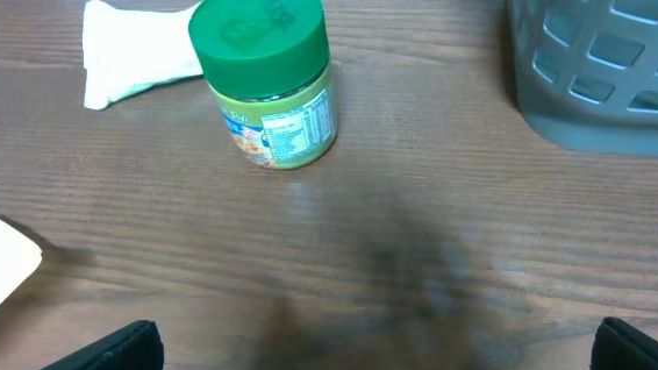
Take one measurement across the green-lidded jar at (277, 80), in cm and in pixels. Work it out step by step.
Physical size ≈ 6.2 cm
Endpoints: (212, 88), (331, 74)
Apparent size = √((331 - 212)² + (88 - 74)²) = 120 px
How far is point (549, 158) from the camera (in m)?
0.227
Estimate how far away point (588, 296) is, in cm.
18.4
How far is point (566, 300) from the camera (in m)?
0.183
